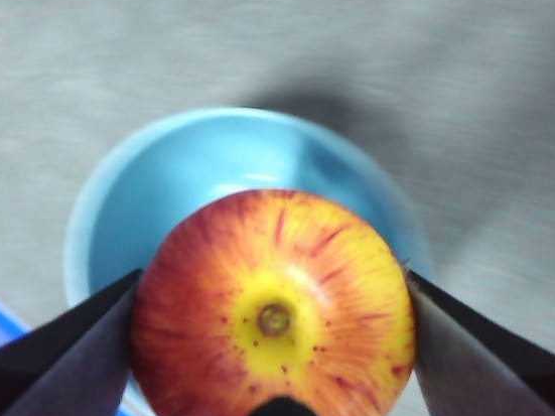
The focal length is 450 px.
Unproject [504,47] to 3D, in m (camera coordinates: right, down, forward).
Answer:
(0.093, -0.066, 0.185)

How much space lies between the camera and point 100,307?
0.336 ft

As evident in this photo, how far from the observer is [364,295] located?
10.3 centimetres

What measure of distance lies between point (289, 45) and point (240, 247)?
12.3 centimetres

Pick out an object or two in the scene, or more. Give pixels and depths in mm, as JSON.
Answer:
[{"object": "apple", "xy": [274, 315], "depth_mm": 99}, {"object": "bowl", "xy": [186, 179], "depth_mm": 201}]

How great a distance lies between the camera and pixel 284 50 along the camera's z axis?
0.196m

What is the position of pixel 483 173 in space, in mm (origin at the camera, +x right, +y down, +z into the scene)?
(88, -15, 194)

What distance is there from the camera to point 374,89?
194 millimetres

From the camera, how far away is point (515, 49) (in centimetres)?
18.5

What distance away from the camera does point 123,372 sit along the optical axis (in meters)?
0.111

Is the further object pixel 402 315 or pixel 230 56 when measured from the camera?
pixel 230 56

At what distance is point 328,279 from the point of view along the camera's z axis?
102mm

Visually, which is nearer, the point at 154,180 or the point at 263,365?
the point at 263,365

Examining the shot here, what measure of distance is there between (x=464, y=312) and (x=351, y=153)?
88 mm

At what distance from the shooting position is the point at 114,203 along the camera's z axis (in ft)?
0.574

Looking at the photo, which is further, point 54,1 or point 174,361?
point 54,1

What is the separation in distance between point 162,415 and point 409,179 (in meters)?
0.141

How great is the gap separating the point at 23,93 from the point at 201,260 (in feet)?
0.539
